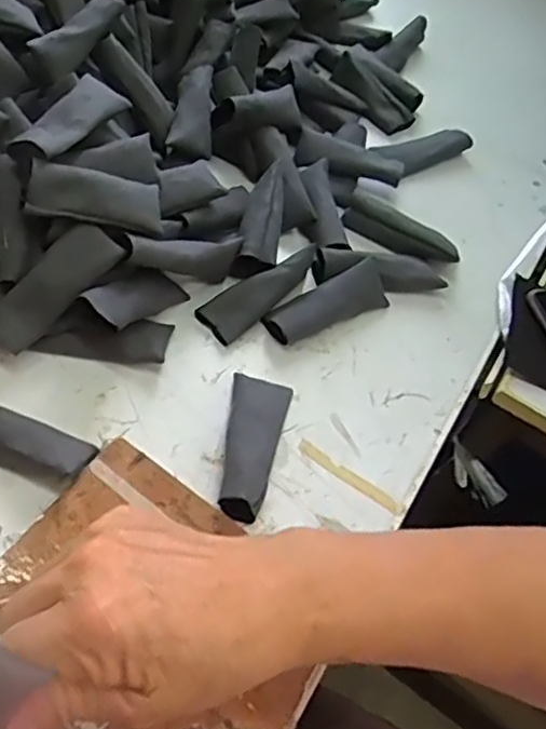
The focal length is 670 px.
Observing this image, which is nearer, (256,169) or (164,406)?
(164,406)

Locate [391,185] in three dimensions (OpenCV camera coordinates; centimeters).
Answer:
(11.3, -17.2, 63.8)

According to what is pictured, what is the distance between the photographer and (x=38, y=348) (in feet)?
1.591

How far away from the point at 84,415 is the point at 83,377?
0.104 ft

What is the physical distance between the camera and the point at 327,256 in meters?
0.553

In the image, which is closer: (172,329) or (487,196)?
(172,329)

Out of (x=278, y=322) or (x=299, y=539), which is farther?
(x=278, y=322)

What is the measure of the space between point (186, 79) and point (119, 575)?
1.686 feet

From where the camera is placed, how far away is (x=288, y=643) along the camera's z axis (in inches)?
9.97

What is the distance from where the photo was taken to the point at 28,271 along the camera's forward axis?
0.461 metres

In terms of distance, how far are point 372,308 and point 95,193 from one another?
0.247 m

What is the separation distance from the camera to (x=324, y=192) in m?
0.603

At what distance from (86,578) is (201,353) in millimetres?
291

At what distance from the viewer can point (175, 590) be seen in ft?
0.798

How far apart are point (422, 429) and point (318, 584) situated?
0.893 ft

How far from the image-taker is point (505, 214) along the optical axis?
0.675 m

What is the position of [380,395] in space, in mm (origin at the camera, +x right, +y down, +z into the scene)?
(80, 22, 525)

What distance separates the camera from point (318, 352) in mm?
538

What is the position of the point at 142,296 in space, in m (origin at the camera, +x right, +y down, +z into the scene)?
(-0.095, -0.050, 0.484)

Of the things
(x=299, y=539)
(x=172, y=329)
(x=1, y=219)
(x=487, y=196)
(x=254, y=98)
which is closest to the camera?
(x=299, y=539)

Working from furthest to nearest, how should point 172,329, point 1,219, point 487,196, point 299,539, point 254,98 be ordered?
1. point 487,196
2. point 254,98
3. point 172,329
4. point 1,219
5. point 299,539

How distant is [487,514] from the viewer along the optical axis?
623mm
